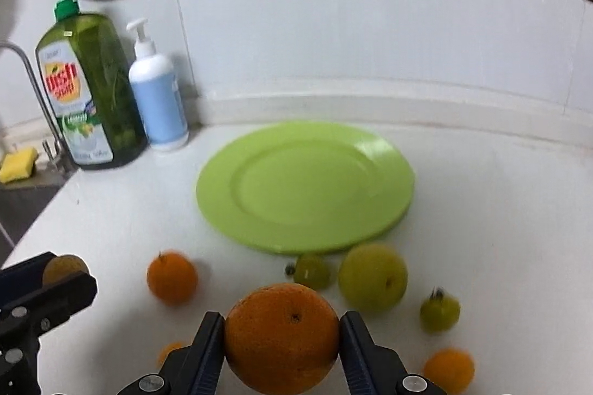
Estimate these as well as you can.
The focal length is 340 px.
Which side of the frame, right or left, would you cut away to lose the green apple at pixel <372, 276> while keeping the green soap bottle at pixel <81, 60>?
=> right
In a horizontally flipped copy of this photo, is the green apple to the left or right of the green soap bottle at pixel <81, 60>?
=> left
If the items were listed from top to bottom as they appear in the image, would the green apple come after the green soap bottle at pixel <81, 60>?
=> yes
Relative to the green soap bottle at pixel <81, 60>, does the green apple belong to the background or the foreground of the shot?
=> the foreground
